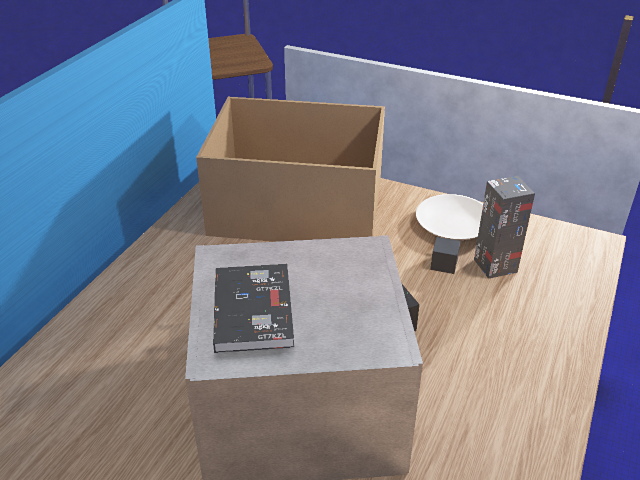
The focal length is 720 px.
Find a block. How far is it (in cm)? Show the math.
Location: (445, 255)
Opposite edges: (442, 271), (448, 239)
Size in the image = sqrt((448 - 442)^2 + (271 - 239)^2) = 33 px
Physical size: about 7.4 cm
Depth = focal length * physical size / size in the image = 720 * 7.4 / 33 = 161.5 cm
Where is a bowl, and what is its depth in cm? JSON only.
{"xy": [450, 216], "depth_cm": 178.5}
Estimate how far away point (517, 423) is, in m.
1.289
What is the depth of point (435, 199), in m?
1.803
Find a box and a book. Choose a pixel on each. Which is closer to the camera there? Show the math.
Box: at (503, 226), depth: about 151.8 cm
Book: at (252, 308), depth: about 110.9 cm
Comparison: 110.9 < 151.8
Answer: book
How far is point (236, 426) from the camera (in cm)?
108.9
